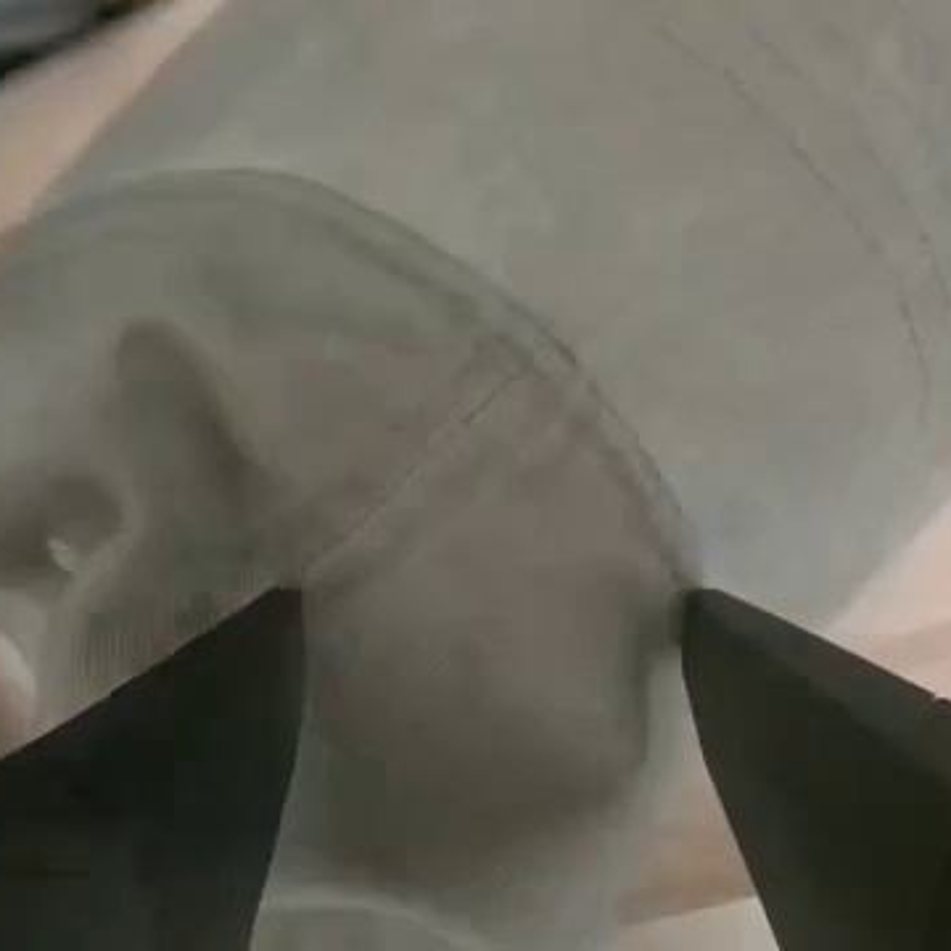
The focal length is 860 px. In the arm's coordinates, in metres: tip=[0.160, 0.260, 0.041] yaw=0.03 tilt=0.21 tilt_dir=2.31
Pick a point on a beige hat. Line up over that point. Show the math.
Beige hat: at (693, 294)
Spot straight below the gripper: (510, 593)
Gap right in the picture ≈ 0.025 m
Gap up in the picture ≈ 0.041 m
Picture right, in the arm's axes = (cos(yaw), sin(yaw)) = (cos(0.03), sin(0.03)) = (1.000, 0.030)
Picture up, in the arm's axes = (-sin(yaw), cos(yaw)) = (-0.030, 1.000)
Move = gap right × picture right + gap up × picture up = 0.025 × (1.000, 0.030) + 0.041 × (-0.030, 1.000) = (0.024, 0.042) m
Goal = tip + move = (0.160, 0.260) + (0.024, 0.042) = (0.184, 0.302) m
Distance to move = √(0.024² + 0.042²) = 0.048 m
Lined up already (within 0.02 m)? 0.048 ≥ 0.02, so no
